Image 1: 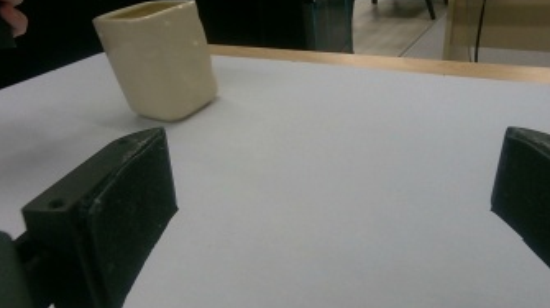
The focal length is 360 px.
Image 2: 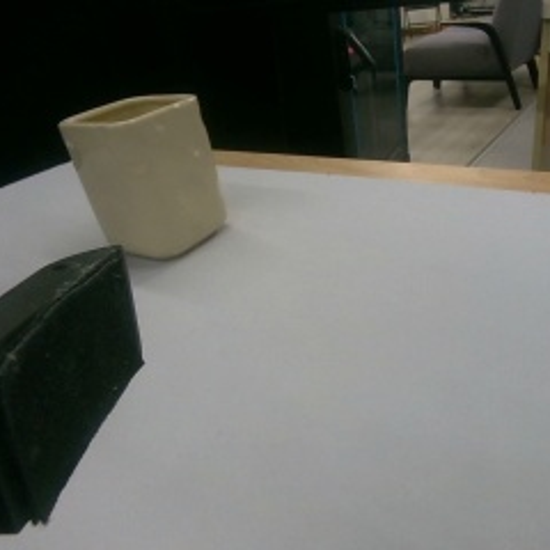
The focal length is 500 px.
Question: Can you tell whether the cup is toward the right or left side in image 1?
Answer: left

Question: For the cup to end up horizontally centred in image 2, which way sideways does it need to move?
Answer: right

